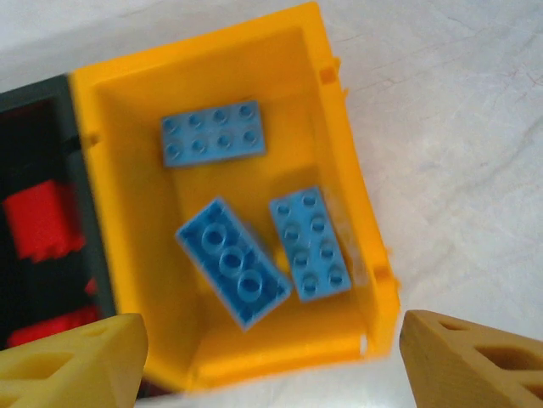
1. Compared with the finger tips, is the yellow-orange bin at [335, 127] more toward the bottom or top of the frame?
Top
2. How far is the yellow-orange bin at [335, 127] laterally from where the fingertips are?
Right: 28 mm
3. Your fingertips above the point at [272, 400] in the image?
Yes
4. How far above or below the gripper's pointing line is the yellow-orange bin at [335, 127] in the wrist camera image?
Up: 39 mm
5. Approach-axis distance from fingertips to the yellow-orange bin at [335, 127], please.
About 77 mm
